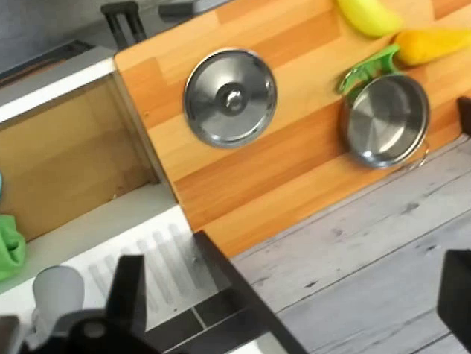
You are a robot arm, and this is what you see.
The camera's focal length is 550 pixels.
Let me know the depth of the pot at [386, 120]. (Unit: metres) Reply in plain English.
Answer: The distance between the lens and the pot at [386, 120] is 0.582 m.
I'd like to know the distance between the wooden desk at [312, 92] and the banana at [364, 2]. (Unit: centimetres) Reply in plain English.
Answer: The direct distance between the wooden desk at [312, 92] and the banana at [364, 2] works out to 9.5 cm.
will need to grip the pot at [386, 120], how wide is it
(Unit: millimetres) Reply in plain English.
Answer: Edge to edge, the pot at [386, 120] spans 94 mm.
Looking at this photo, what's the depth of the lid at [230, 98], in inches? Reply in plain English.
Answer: Seen from the camera, the lid at [230, 98] lies at a depth of 20.7 in.
